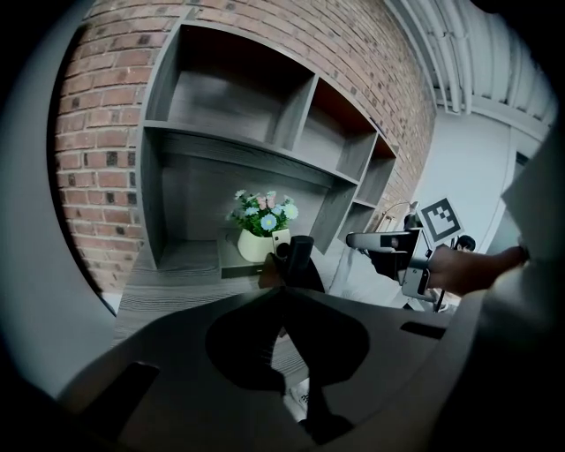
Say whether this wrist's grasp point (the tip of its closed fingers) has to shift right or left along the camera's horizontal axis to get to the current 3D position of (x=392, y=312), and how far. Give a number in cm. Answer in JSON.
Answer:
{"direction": "right", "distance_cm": 4.3}

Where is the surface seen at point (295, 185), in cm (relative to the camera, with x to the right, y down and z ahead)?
(5.5, -14.6, 49.6)

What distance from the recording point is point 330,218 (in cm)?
56.2

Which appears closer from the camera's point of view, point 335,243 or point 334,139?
point 334,139

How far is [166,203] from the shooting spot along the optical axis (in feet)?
1.066

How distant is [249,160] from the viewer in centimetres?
36.3

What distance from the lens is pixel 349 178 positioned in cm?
41.5

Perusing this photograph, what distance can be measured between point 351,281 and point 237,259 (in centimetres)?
43.8

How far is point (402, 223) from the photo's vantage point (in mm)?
1464

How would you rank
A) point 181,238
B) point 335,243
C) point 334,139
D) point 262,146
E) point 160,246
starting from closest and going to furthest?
point 262,146 → point 160,246 → point 181,238 → point 334,139 → point 335,243

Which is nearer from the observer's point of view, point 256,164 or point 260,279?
point 260,279

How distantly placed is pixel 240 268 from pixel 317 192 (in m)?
0.432

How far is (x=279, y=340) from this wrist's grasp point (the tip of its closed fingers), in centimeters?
22.8

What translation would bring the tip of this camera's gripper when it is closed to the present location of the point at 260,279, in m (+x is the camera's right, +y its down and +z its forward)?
(-0.061, 0.094, 0.226)

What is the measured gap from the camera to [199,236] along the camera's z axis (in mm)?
424

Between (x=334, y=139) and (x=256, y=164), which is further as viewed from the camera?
(x=334, y=139)

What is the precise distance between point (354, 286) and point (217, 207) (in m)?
0.566

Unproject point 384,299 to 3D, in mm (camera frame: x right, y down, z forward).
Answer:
(405, 297, 402)

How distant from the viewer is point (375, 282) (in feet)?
1.602

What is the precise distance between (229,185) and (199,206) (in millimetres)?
117

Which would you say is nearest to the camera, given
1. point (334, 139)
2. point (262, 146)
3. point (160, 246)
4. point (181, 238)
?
point (262, 146)

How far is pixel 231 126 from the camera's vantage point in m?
0.308

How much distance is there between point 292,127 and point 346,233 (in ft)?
2.213

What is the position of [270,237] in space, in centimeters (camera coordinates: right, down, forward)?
(-2.7, 3.4, 34.8)

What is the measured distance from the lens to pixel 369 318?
4.4 centimetres

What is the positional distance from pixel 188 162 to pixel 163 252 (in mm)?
276

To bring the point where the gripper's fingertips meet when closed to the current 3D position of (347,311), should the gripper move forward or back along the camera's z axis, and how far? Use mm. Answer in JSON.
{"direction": "back", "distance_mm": 56}
